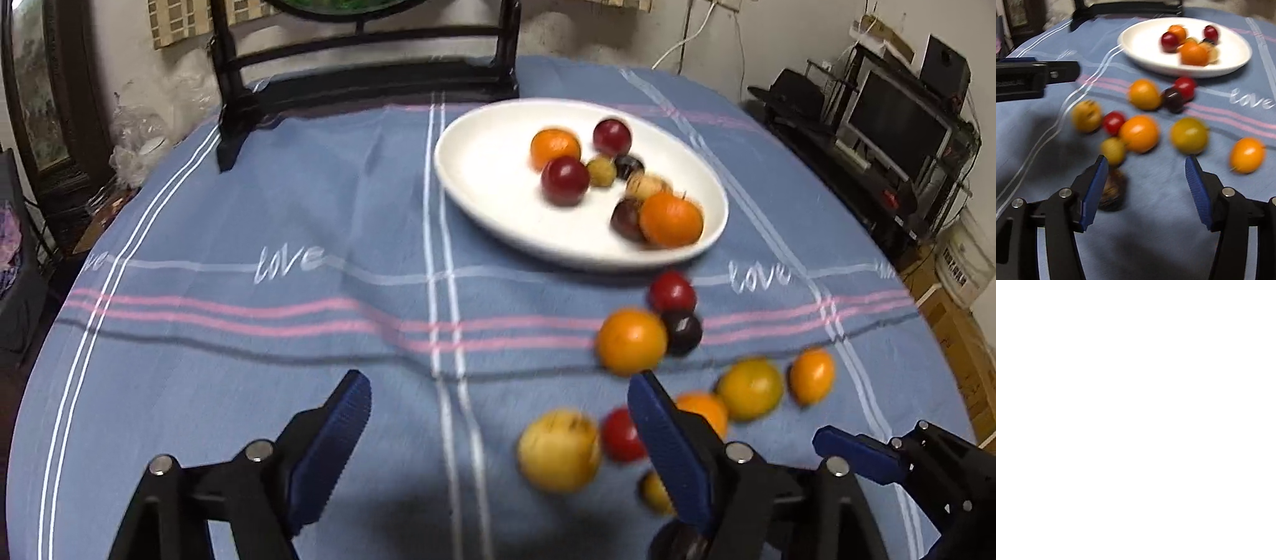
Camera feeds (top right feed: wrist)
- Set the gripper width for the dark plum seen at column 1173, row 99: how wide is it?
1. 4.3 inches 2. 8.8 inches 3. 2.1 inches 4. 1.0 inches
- 4. 1.0 inches
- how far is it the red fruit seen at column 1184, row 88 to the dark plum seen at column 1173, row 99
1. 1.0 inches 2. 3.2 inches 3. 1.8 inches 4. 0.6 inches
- 1. 1.0 inches
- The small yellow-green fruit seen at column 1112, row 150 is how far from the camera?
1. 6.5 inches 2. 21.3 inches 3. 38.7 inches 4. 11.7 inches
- 1. 6.5 inches
